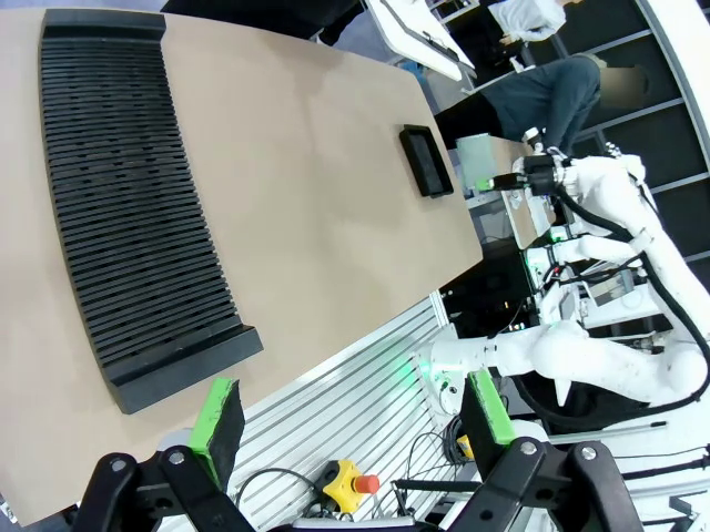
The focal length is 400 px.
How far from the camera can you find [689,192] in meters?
3.372

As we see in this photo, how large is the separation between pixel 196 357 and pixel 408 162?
70.6 centimetres

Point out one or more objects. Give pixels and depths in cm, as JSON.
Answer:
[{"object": "table", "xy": [323, 212], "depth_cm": 66.4}]

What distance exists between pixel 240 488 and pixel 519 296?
70.99 inches

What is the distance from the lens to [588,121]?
12.920ft

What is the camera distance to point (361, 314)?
26.53 inches

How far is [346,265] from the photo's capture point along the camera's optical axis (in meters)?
0.677

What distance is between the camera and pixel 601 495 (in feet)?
0.258

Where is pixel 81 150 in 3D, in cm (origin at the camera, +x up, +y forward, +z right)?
(13.4, 35.5, -29.9)

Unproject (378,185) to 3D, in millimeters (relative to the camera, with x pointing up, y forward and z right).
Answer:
(177, 809, 50)

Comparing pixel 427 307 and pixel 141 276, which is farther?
pixel 427 307

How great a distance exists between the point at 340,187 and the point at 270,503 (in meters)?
0.572

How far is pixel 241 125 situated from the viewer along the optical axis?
0.569 m

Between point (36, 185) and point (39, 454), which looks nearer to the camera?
point (39, 454)

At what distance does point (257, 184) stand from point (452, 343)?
2.290ft

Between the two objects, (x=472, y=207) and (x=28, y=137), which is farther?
(x=472, y=207)

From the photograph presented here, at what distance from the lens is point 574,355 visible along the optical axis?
80.7 cm

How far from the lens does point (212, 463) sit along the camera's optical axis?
10.2 centimetres
